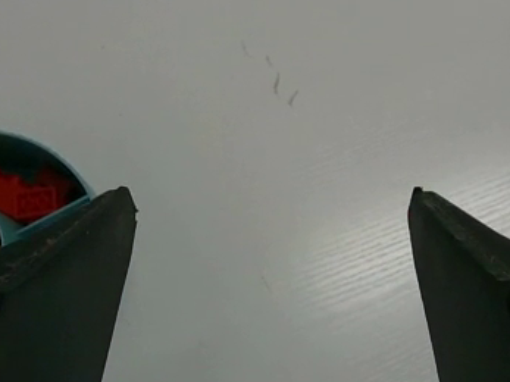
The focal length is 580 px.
Which way, right or left, must a person slide the small red lego seen at (6, 193) in this image to put it in line with the gripper?
right

Picture the gripper moving 7 cm forward the way it points: would its fingertips end up short of the small red lego seen at (6, 193)? Answer yes or no.
Yes

